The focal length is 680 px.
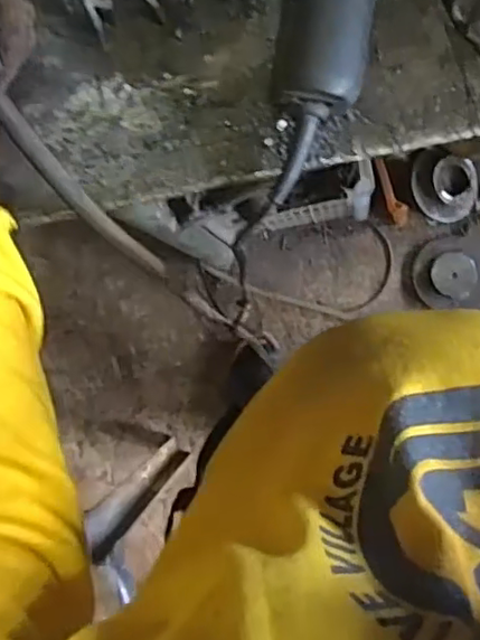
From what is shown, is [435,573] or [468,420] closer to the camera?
[435,573]

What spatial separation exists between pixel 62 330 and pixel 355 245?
62.3 cm

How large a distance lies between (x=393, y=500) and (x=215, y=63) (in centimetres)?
32.1

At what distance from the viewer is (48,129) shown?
468mm

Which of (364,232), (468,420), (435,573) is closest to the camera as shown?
(435,573)

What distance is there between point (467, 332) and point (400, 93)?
0.179 m

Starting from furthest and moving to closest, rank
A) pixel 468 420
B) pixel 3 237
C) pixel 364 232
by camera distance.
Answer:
pixel 364 232
pixel 3 237
pixel 468 420

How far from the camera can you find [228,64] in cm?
45.4

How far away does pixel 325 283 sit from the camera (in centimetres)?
133.8

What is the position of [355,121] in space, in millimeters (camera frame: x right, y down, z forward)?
(78, -134, 442)

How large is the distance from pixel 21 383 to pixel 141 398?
40.99 inches

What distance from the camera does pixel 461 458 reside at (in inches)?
11.08

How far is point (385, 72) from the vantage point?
0.442 metres

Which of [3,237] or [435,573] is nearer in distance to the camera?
[435,573]

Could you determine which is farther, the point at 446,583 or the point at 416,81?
the point at 416,81

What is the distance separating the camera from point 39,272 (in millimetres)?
1415

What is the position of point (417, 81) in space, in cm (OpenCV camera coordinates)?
(12.0, -16.2, 43.7)

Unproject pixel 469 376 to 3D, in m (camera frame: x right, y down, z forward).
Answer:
(0.109, 0.026, 0.322)

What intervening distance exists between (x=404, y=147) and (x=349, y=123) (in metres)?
0.040

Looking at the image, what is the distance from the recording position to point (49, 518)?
0.348 metres

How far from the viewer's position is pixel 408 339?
0.361m

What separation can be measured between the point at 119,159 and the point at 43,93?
0.250ft

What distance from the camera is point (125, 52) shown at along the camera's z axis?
464 mm
